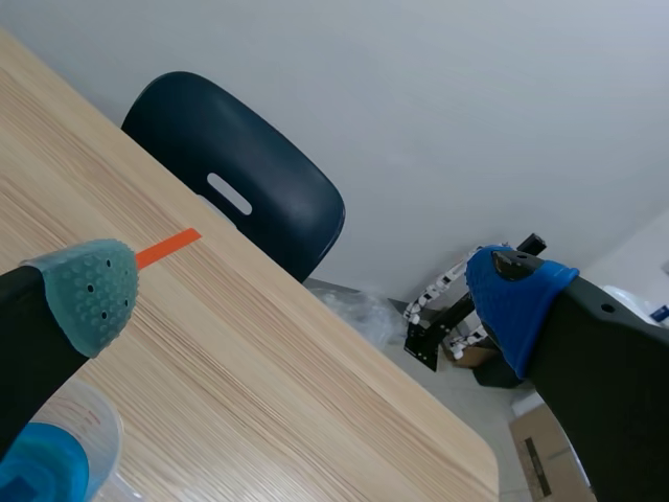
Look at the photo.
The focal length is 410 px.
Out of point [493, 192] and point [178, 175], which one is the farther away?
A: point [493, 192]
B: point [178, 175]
A: point [493, 192]
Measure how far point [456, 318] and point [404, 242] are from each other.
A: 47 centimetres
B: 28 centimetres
A: 47 centimetres
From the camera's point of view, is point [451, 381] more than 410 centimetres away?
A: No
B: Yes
A: No
